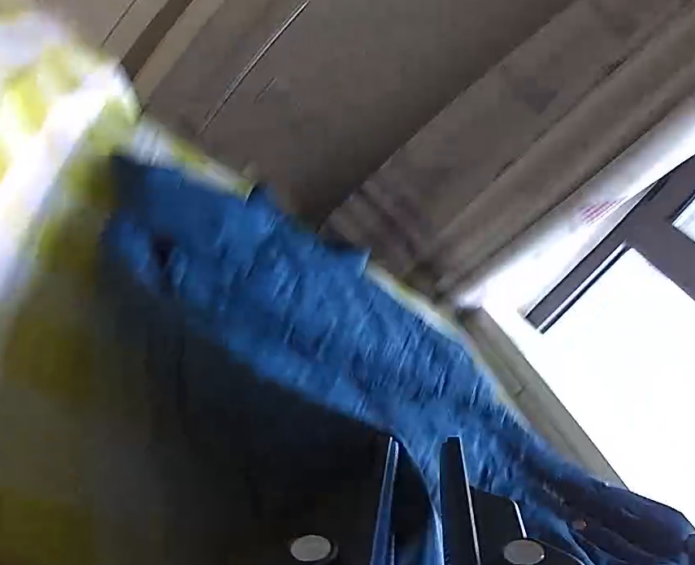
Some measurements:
Input: From the camera, how far is point (441, 217)? In feet, please.
Output: 4 feet
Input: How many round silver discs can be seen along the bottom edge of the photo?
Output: Two
Input: I want to know how far the spot at (623, 75) is from the camera. In feet, please.
Output: 3 feet
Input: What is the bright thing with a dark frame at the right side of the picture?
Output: A window
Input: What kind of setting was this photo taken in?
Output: Indoors, in a room
Input: I'd like the distance from the camera to point (249, 67). In feet, please.
Output: 4 feet
